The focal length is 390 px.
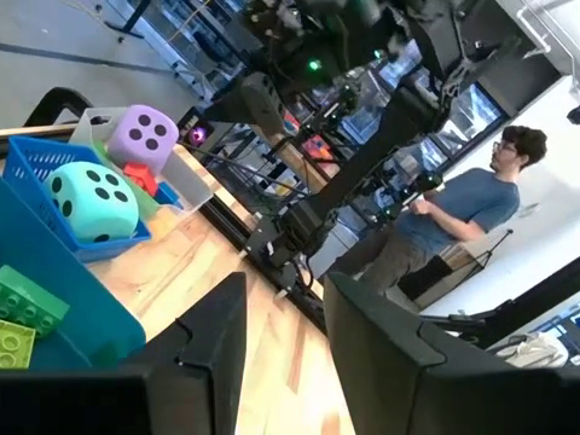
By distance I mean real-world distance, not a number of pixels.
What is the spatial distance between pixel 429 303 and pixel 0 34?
15.124 feet

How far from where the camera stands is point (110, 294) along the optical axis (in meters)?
0.330

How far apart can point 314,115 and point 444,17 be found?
1.882m

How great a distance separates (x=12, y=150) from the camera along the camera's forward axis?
1.237 ft

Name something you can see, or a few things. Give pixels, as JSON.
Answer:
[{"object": "person", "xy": [471, 230]}]

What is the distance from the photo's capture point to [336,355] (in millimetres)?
95

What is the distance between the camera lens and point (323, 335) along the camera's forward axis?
764mm

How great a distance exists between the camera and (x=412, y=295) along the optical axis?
4834mm

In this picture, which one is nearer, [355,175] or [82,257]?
[82,257]

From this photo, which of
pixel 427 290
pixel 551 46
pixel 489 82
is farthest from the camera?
pixel 427 290

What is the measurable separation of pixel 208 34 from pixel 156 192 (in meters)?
4.147

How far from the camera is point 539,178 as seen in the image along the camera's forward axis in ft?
13.311

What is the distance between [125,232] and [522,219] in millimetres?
4445

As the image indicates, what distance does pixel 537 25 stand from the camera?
3.821m

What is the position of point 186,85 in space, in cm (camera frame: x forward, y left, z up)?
(444.8, 120.0, 153.1)

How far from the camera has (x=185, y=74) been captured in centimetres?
432.7

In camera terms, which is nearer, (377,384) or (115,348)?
(377,384)

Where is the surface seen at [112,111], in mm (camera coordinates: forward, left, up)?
(566, 266, 159)
